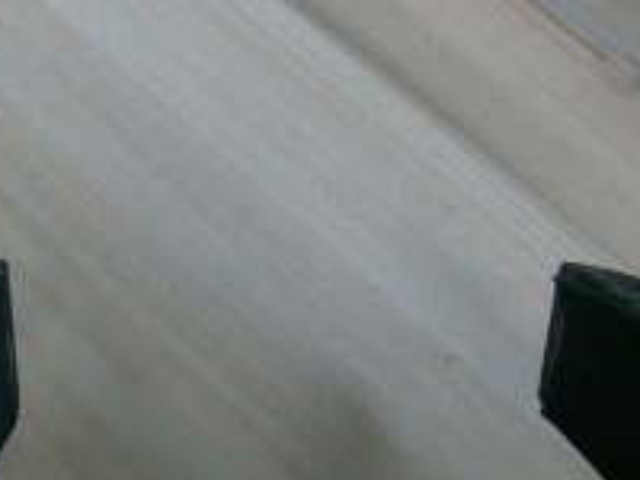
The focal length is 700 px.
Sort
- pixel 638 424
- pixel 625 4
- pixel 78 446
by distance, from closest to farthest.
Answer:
pixel 638 424 < pixel 78 446 < pixel 625 4

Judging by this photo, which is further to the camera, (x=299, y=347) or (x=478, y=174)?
(x=478, y=174)

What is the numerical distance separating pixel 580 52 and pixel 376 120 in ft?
0.177

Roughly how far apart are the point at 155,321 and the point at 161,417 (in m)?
0.017

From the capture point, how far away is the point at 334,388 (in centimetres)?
12.6

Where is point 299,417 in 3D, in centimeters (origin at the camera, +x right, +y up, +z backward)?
(-0.4, -3.1, -12.3)

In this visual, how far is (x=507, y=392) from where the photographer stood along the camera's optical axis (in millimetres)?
136

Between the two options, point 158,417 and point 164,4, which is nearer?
point 158,417

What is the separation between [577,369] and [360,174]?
6.0 cm

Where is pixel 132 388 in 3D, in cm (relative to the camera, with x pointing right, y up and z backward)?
(-3.2, -2.6, -11.6)

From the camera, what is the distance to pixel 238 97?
13.8cm

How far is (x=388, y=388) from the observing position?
0.425 ft

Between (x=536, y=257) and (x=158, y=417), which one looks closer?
(x=158, y=417)

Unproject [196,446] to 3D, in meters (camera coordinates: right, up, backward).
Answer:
(-0.021, -0.035, -0.116)

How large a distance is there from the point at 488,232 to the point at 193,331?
0.063 metres

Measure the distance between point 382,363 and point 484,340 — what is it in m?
0.021

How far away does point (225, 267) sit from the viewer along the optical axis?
0.416 ft

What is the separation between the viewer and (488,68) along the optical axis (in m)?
0.157

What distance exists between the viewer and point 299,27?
14.7 cm

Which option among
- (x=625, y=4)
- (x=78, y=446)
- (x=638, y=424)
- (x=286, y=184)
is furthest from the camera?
(x=625, y=4)

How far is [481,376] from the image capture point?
0.445ft

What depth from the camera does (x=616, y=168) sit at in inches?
6.27

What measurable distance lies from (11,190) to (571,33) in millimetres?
127
